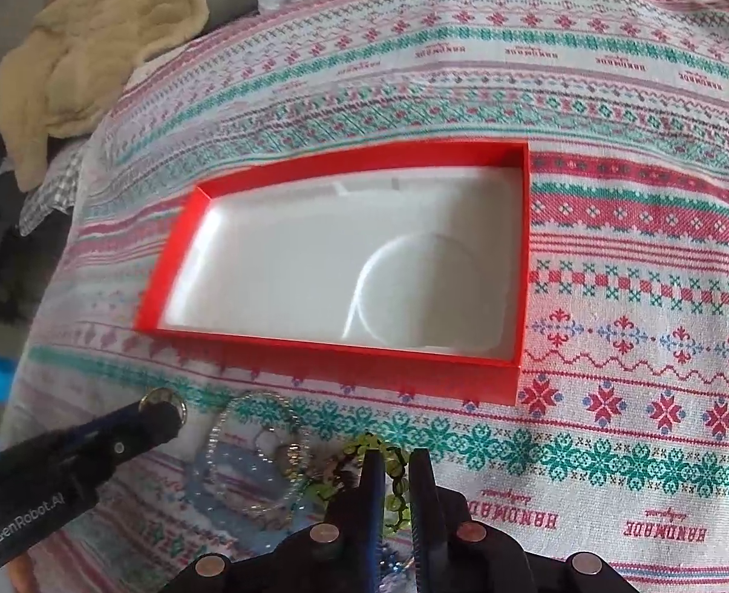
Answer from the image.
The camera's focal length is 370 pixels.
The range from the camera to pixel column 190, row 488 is 176 mm.
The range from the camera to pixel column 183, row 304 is 187 mm.
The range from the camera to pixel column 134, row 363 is 220 mm.
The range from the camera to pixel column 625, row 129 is 174 mm.
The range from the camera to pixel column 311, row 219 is 179 mm.
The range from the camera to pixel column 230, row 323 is 170 mm.
